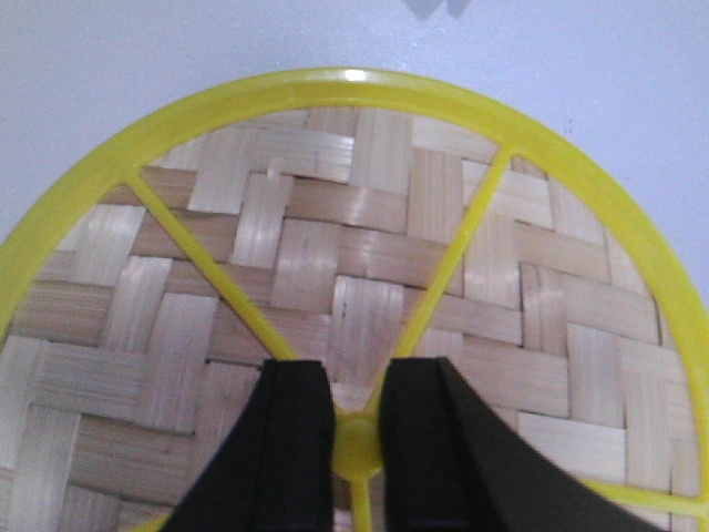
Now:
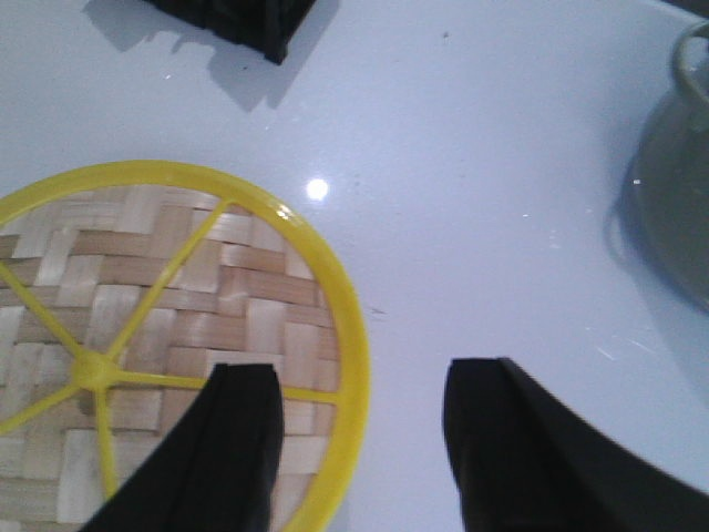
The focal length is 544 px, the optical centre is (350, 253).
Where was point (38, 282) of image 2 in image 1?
[238, 257]
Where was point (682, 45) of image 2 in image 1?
out of view
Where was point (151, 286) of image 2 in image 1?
[421, 288]
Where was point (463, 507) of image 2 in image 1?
on the gripper
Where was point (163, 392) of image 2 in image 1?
hidden
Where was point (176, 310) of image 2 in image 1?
[463, 336]
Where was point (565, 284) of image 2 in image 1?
out of view
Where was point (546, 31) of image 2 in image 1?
out of view
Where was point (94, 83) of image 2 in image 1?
out of view
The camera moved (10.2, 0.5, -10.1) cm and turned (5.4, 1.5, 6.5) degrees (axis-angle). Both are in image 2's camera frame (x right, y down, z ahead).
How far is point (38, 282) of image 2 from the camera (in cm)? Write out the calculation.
Match in image 1: (238, 257)
Lens distortion: small
Corrected for the turn = (238, 257) rotated by (-5.4, -1.5, -6.5) degrees = (226, 322)
Parallax in x = 226 - 38 = 188 px
Pixels from centre = 226 - 350 = -124 px
Depth = (focal length · move right - pixels from centre · move ahead) / parallax = (544 · 10.2 - (-124) · (-10.1)) / 188 = (5548.8 - 1252.4) / 188 = 4296.4 / 188 = 22.9 cm
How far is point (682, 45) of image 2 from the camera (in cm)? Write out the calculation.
Match in image 1: out of view, so can't triangulate
Estimated depth ≈ 34.3 cm
